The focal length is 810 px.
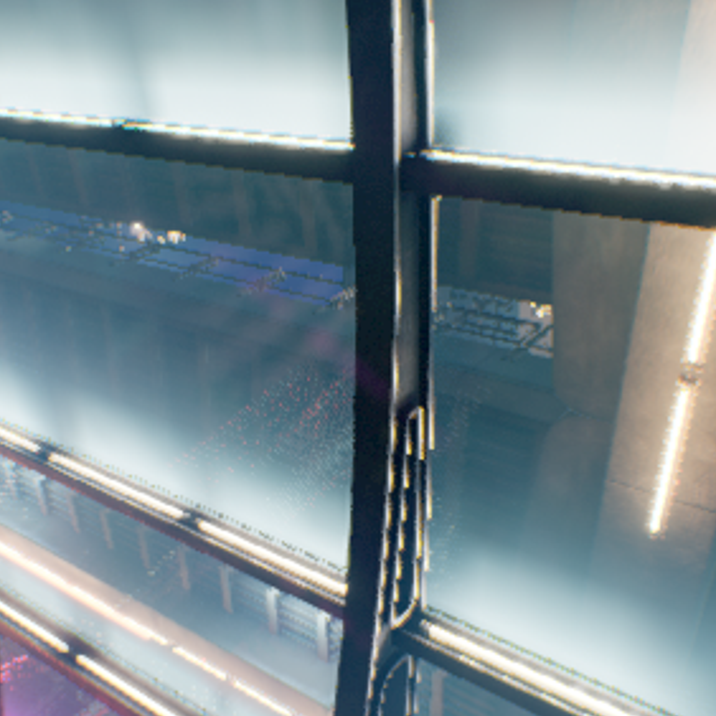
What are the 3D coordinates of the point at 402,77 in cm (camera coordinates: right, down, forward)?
(22, -148, 477)

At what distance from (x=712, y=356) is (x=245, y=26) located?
9002mm

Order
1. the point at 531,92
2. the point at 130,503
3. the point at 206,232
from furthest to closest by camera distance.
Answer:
the point at 206,232 → the point at 531,92 → the point at 130,503

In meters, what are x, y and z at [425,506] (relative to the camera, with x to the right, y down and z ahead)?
(0.50, 1.18, 6.16)

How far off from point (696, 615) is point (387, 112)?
10.1 meters

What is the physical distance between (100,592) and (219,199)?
1376 cm

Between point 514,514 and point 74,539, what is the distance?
1643 cm

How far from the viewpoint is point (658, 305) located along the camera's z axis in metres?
10.1

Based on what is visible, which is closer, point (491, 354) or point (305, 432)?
point (491, 354)

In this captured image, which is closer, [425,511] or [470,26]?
[425,511]

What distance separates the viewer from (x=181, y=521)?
7828 millimetres

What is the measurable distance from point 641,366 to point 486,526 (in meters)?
7.31

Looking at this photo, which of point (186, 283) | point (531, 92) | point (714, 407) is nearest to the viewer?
point (714, 407)

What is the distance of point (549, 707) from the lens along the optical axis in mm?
5650

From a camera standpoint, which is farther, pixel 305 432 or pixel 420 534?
pixel 305 432

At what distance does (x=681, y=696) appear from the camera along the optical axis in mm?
12497

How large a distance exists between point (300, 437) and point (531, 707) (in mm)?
13806

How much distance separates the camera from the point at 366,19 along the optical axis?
452cm

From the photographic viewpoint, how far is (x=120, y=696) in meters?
9.26

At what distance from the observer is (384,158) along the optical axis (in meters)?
4.77

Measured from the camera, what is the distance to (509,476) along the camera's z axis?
16255 millimetres

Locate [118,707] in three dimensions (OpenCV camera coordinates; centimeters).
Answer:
(-292, 427, 917)

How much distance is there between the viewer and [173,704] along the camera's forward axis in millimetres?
9117
